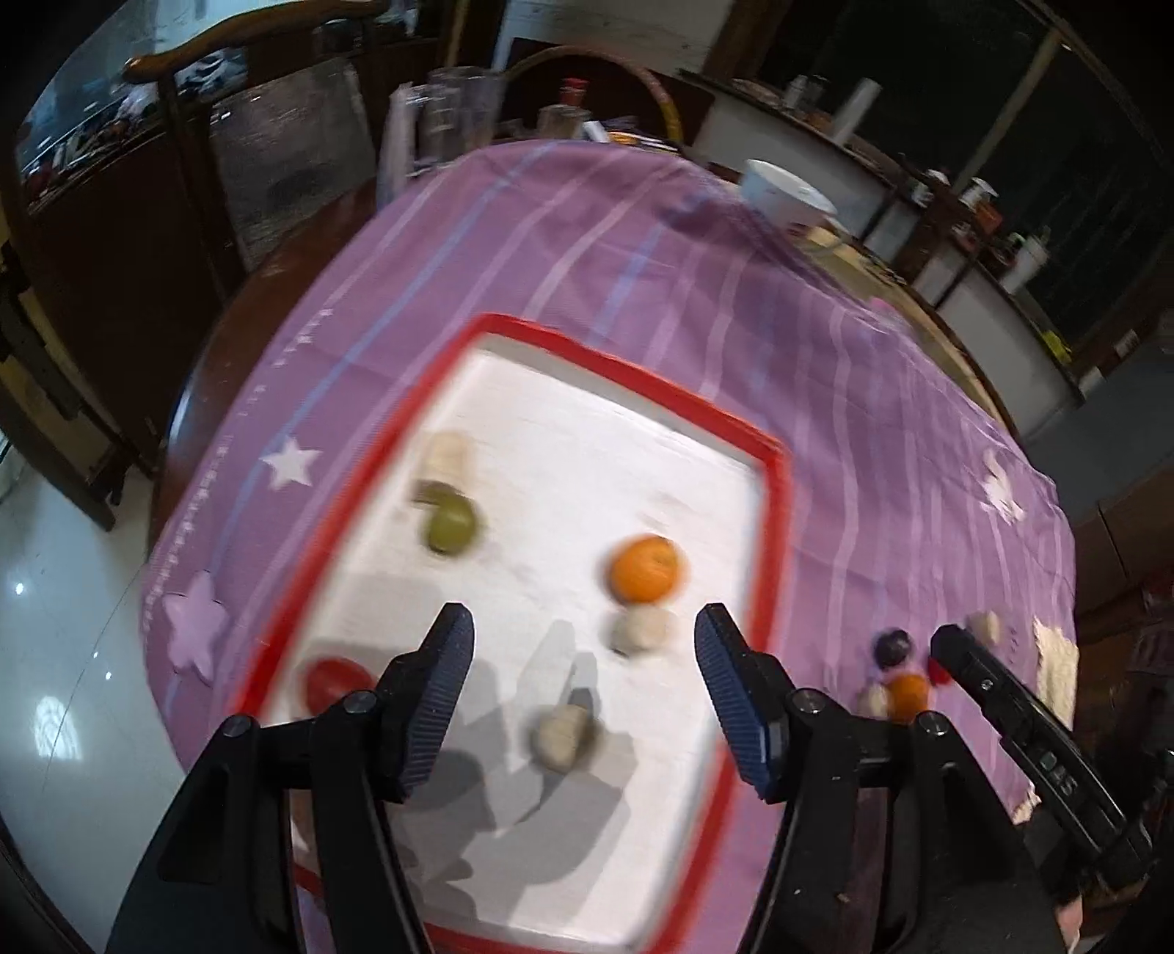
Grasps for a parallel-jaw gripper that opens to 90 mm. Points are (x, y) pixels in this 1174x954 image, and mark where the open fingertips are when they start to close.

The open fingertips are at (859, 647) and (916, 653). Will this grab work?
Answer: Yes

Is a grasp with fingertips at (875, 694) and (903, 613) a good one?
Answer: No

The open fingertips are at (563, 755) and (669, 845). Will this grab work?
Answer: No

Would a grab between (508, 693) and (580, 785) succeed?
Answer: Yes

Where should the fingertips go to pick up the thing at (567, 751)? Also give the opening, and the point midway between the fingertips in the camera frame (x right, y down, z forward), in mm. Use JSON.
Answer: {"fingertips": [[539, 787], [571, 682]], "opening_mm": 49, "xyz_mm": [-13, 102, 172]}

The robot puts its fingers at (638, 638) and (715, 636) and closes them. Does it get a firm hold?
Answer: No

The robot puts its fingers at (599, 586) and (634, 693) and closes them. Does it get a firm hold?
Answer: Yes

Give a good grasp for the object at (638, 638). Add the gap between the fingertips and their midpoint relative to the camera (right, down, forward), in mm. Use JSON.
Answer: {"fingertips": [[623, 586], [636, 686]], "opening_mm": 49, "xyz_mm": [21, 65, 202]}

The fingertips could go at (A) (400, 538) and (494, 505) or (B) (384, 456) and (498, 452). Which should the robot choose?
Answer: A

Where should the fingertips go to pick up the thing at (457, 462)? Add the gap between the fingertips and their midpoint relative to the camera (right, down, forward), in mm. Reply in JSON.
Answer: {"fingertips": [[393, 507], [493, 497]], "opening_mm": 49, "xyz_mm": [-68, 4, 208]}

